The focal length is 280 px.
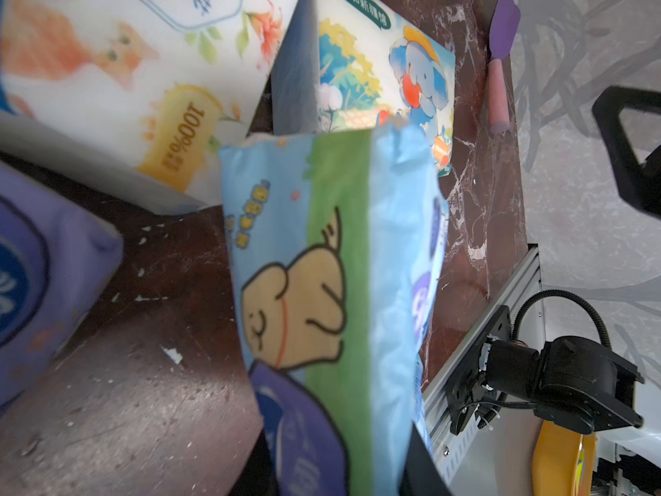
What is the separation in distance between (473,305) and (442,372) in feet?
0.35

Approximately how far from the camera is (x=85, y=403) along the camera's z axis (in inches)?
5.25

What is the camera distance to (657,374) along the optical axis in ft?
1.61

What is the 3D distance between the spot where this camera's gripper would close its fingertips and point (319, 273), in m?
0.06

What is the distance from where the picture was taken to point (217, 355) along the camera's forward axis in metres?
0.17

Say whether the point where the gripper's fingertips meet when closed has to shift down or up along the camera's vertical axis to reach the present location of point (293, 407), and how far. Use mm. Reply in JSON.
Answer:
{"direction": "up", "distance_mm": 21}

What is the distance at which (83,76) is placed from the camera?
77 millimetres

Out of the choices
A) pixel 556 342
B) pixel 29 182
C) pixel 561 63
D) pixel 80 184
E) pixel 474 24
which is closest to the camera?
pixel 29 182

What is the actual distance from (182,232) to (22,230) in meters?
0.08

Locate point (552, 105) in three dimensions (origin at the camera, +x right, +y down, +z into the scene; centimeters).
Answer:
(40.1, -24.0, 47.5)

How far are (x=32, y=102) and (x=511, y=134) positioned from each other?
57.3 cm

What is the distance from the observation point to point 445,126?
213 millimetres

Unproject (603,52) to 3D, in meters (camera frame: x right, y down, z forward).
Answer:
(0.432, -0.289, 0.410)

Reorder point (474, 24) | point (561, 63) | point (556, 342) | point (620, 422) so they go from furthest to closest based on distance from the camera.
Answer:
point (561, 63) → point (474, 24) → point (556, 342) → point (620, 422)

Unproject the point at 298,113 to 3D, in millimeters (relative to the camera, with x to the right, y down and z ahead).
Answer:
(-17, -71, 158)

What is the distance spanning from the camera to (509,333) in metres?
0.44

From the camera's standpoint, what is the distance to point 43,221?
0.270 feet

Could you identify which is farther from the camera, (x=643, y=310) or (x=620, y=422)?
(x=643, y=310)

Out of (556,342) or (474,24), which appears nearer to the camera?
(556,342)

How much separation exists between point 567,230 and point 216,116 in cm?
66.0

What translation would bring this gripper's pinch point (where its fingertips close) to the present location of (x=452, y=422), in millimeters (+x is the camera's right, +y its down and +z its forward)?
(147, 153, 242)

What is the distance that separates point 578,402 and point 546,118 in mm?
453

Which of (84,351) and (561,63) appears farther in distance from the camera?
(561,63)

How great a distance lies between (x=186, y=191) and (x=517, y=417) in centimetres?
64.9

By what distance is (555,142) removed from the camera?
0.49 metres

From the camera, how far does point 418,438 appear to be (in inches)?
2.42

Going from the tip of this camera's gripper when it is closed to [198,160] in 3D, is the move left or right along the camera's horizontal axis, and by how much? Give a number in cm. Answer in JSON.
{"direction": "left", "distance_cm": 5.1}
